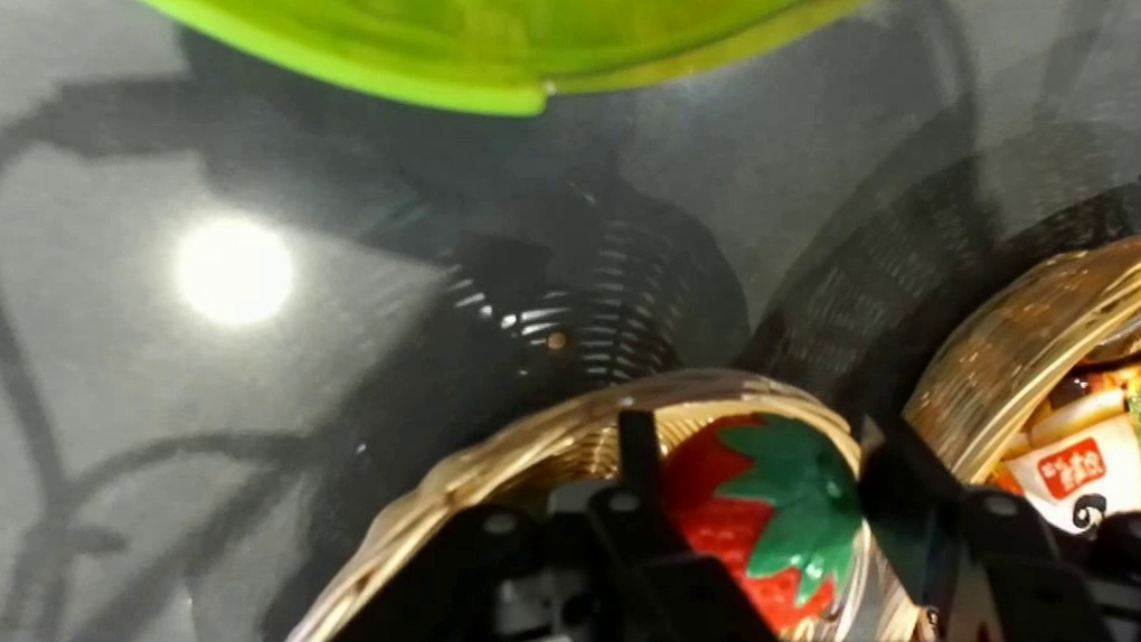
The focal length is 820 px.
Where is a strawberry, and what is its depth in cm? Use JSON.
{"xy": [758, 484], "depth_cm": 15.3}
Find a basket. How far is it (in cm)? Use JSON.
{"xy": [555, 449], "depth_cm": 17.9}
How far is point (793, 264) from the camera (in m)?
0.25
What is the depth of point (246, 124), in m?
0.17
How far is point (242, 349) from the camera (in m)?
0.20
